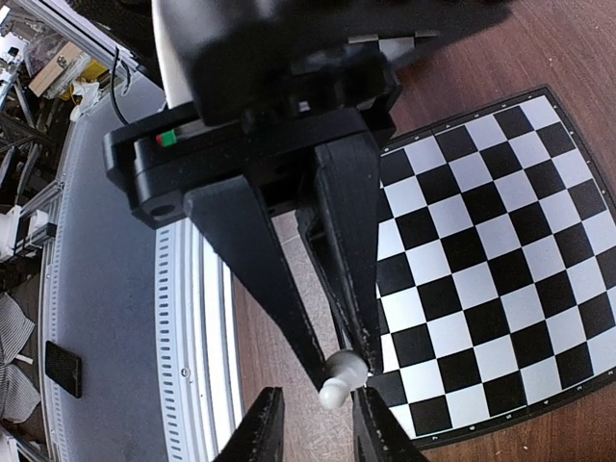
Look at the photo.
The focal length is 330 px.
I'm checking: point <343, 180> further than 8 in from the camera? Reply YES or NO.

NO

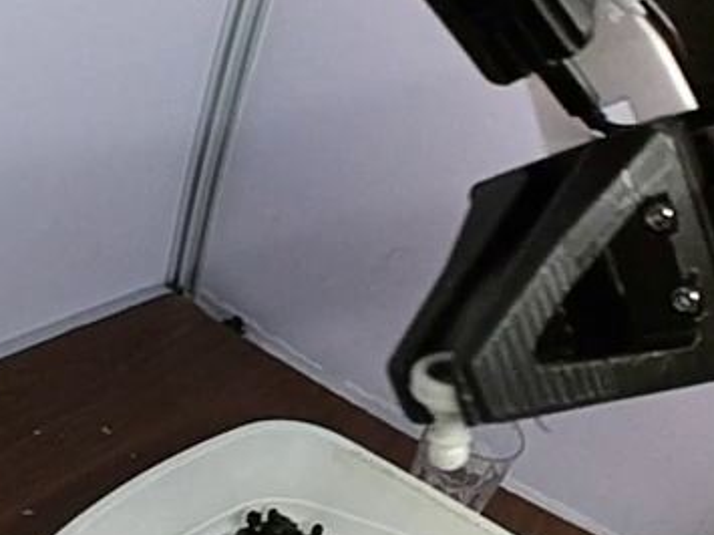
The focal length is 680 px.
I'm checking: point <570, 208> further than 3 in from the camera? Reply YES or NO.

YES

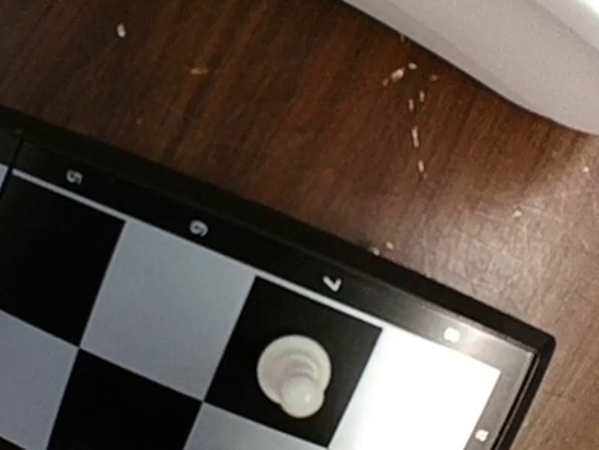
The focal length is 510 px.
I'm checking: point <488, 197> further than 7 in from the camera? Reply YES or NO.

NO

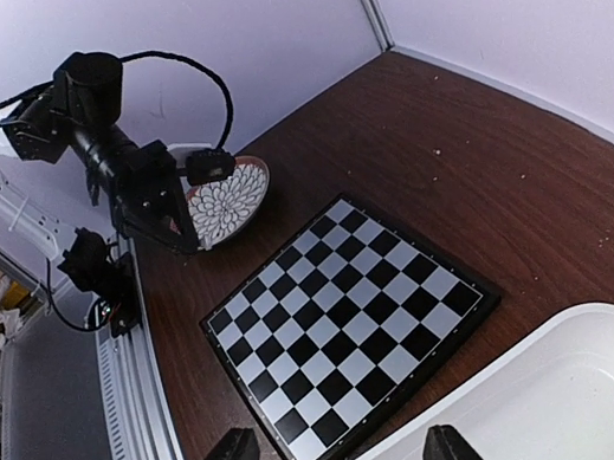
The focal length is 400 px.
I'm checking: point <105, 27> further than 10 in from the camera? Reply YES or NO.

YES

